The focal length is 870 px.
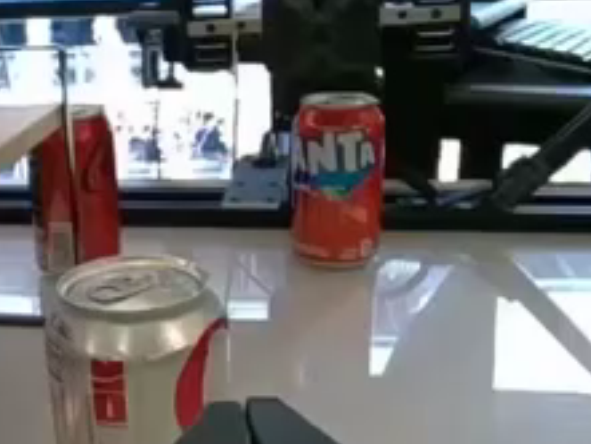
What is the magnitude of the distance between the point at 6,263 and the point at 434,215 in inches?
13.82

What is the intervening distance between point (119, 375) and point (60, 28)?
3.056m

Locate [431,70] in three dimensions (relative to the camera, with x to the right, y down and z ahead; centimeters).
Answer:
(14.6, -16.7, 103.6)

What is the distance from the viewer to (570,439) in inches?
17.35

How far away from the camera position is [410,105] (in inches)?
41.11

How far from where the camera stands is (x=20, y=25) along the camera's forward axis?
3100 millimetres

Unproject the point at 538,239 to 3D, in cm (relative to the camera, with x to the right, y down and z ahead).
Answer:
(18.6, 1.6, 72.9)

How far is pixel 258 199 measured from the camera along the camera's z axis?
76.8cm

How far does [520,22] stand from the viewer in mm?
1250

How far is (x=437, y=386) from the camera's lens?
19.13 inches

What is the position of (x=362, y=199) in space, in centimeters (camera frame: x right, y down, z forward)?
(4.4, -1.5, 64.4)

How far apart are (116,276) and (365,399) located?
0.700ft

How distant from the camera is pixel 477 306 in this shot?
1.953ft

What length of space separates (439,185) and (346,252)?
0.258 m

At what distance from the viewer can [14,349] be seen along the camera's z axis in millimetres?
507

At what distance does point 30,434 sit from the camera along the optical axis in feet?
1.369
